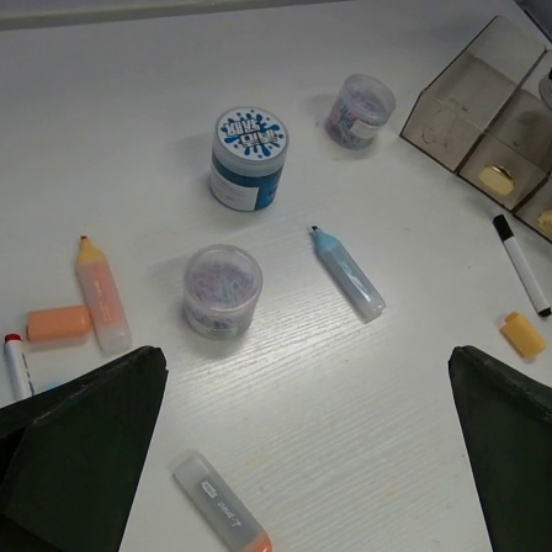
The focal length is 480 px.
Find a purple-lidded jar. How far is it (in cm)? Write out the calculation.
Location: (359, 109)
Edges: (344, 145), (376, 80)
Span in the image = √((376 − 344)² + (145 − 80)²) = 72 px
True span ≈ 7.3 cm
Depth = focal length × true span ÷ span in the image = 480 × 7.3 ÷ 72 = 48.7 cm
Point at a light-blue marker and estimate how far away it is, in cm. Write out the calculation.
Location: (349, 275)
Edges: (312, 226), (377, 316)
Span in the image = √((377 − 312)² + (316 − 226)²) = 111 px
True span ≈ 10.5 cm
Depth = focal length × true span ÷ span in the image = 480 × 10.5 ÷ 111 = 45.4 cm
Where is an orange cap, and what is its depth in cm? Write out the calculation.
Location: (57, 323)
Edges: (56, 308), (60, 339)
Span in the image = √((60 − 56)² + (339 − 308)²) = 31 px
True span ≈ 2.3 cm
Depth = focal length × true span ÷ span in the image = 480 × 2.3 ÷ 31 = 35.6 cm
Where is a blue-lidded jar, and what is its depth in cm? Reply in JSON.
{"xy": [250, 155], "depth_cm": 39.8}
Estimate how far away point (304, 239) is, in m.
0.46
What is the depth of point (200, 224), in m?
0.43
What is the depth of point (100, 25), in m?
0.51
